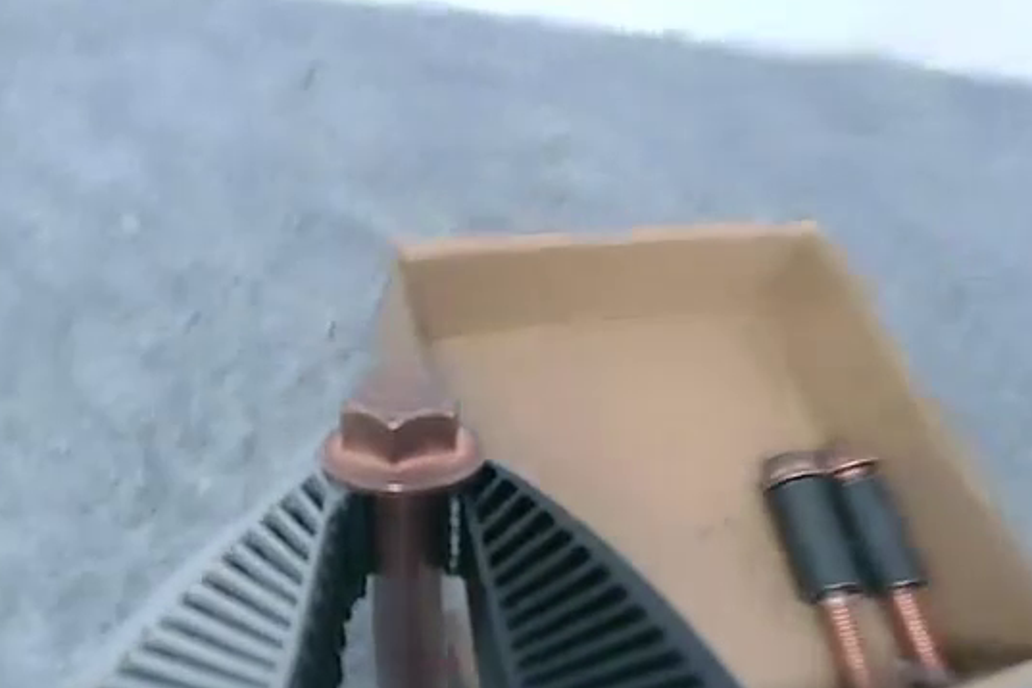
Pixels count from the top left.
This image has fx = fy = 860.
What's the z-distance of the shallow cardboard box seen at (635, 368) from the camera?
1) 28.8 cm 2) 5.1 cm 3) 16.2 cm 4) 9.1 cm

1

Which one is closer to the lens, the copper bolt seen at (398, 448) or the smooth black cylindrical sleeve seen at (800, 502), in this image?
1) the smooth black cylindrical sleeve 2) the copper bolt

2

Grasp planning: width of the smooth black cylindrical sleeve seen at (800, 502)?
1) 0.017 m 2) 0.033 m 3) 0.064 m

1

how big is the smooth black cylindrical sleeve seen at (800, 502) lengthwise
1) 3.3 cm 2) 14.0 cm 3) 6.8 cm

1

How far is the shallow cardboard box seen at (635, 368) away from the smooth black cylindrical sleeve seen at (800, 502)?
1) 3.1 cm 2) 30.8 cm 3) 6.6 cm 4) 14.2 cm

3

